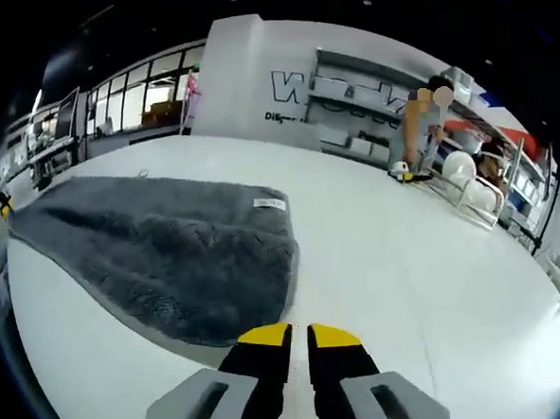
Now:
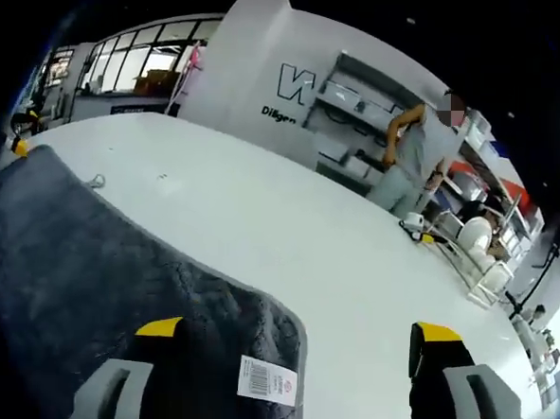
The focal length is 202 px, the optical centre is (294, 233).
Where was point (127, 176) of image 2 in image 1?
[183, 162]
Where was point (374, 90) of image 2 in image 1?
[358, 74]
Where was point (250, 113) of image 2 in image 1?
[255, 121]
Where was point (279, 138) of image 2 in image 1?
[285, 136]
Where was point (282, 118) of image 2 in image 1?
[285, 119]
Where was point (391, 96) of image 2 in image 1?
[376, 76]
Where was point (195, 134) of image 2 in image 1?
[215, 142]
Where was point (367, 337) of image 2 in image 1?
[325, 200]
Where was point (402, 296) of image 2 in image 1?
[365, 196]
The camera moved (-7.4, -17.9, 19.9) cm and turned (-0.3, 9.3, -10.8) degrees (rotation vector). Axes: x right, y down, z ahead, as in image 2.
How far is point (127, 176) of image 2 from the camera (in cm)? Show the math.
Same point in image 1: (183, 162)
Lens distortion: too large to triangulate
Depth ~ 23.8 cm
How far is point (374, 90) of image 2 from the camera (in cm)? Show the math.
Same point in image 1: (358, 74)
Lens distortion: too large to triangulate
Depth ~ 184.7 cm
